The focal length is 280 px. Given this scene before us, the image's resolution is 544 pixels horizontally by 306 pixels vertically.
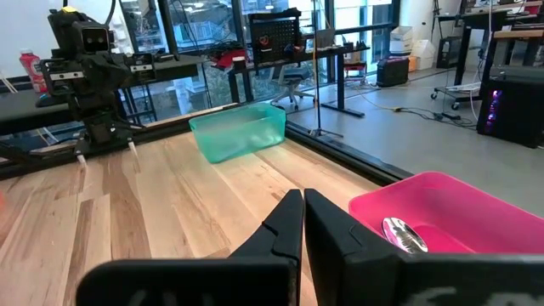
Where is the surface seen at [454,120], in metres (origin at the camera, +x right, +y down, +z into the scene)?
(1.851, -0.345, 2.864)

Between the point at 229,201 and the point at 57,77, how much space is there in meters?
0.348

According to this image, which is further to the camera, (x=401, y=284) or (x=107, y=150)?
(x=107, y=150)

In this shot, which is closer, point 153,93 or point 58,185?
point 58,185

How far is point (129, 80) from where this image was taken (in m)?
0.538

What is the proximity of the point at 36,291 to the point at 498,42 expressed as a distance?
3517mm

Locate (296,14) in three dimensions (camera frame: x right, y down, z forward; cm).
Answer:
(16.3, -119.0, 236.3)

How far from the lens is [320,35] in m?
2.792

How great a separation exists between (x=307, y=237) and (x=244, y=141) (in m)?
0.470

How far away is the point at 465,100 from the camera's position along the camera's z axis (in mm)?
3195

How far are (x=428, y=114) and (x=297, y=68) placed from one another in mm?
1668

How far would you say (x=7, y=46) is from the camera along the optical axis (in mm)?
2356

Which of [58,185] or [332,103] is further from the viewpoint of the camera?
[332,103]

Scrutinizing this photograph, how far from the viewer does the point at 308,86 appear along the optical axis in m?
3.883

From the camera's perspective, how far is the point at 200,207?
1.347 feet

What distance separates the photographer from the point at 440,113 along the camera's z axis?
3.031 metres

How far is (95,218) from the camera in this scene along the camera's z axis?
0.410 meters

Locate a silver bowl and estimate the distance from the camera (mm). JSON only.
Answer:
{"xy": [404, 235], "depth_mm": 270}
